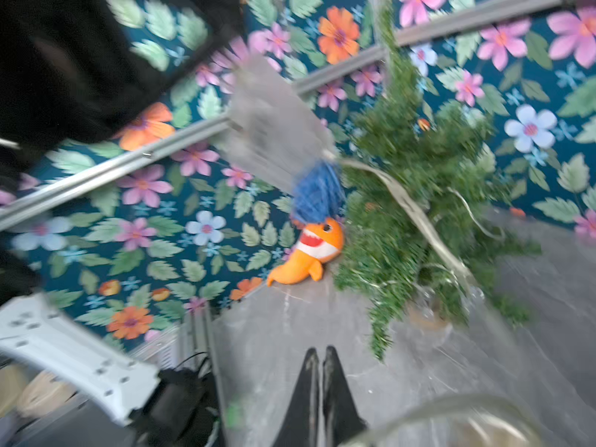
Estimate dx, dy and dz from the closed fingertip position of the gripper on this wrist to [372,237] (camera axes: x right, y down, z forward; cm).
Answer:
(8.9, -3.3, 21.8)

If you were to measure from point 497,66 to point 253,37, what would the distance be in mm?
516

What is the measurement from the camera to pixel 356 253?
0.337 m

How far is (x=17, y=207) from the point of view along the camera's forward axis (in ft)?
1.530

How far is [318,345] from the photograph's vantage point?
1.594 ft

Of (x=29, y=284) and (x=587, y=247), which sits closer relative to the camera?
(x=29, y=284)

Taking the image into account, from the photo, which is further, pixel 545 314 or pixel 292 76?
pixel 292 76

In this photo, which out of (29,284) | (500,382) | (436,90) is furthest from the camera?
(436,90)

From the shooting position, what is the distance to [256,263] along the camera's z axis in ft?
2.455

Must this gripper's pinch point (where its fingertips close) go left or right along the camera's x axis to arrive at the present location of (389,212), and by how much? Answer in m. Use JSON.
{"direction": "right", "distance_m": 0.105}

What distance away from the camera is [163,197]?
1.955 ft

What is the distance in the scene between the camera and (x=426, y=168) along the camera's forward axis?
257 millimetres

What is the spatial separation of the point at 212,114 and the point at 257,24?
212 millimetres

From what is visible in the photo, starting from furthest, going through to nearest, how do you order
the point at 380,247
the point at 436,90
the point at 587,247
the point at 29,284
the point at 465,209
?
1. the point at 436,90
2. the point at 587,247
3. the point at 29,284
4. the point at 380,247
5. the point at 465,209

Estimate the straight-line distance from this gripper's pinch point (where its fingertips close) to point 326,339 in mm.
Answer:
429

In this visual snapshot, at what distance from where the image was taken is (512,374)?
1.102 ft

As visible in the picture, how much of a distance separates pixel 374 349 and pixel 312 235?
1.055 feet

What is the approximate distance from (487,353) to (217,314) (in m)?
0.600

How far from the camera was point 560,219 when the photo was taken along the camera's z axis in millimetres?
488

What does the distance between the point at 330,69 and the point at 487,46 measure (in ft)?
1.108

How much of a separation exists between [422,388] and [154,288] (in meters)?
0.623

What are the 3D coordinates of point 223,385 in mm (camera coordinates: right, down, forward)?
(-142, 294, 504)

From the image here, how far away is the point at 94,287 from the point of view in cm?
60.5

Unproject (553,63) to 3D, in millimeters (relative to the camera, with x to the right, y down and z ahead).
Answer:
(437, -255, 391)

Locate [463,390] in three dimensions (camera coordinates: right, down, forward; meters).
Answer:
(0.235, 0.222, 0.345)

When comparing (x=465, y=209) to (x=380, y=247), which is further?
(x=380, y=247)

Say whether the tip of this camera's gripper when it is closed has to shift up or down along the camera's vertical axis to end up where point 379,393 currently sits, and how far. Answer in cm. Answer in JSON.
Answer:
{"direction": "down", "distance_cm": 19.7}
